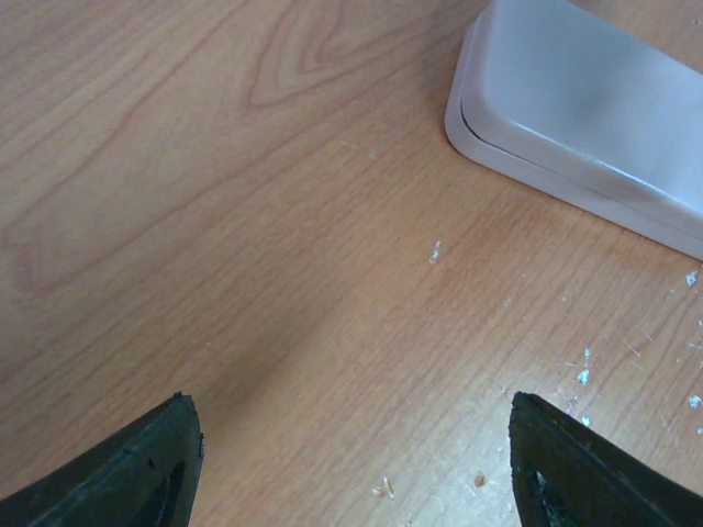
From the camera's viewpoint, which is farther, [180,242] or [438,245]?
[438,245]

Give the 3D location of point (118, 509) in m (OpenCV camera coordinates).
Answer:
(-0.035, 0.038, 0.065)

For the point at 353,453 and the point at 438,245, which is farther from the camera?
the point at 438,245

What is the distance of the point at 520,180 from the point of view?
0.178 meters

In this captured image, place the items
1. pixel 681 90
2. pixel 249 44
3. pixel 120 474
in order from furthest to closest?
pixel 681 90 > pixel 249 44 > pixel 120 474

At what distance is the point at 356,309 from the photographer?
0.497ft

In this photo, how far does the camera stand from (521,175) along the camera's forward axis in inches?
6.86

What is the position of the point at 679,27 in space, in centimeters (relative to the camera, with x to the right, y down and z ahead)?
(18.2, -13.0, 23.4)

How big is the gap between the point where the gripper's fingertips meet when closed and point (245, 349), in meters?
0.056

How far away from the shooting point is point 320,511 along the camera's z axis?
0.135m

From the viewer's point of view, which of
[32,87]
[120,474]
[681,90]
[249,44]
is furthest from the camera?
[681,90]

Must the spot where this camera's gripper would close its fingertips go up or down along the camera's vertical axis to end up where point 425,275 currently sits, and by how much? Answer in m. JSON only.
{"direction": "up", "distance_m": 0.031}

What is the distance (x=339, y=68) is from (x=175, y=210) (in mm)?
85

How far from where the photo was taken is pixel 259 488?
0.431 feet

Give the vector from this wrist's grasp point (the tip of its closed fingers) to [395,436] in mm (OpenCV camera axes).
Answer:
(15, 24, 51)

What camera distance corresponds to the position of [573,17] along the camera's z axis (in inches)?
6.62

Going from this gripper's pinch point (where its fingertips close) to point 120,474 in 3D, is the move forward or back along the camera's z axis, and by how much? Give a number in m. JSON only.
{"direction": "back", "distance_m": 0.029}

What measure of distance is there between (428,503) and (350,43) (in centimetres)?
17.5

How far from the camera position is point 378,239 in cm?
15.9

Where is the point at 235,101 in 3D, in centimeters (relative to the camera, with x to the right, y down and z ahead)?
(-4.0, -5.9, 15.4)

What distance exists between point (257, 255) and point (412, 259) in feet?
0.187

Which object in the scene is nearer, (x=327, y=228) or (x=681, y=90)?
(x=327, y=228)

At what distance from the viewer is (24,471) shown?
11.6cm

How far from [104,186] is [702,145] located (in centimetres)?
22.9

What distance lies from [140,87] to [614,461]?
0.164 m

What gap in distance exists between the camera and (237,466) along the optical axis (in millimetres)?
131

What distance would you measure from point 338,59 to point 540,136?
8.2 centimetres
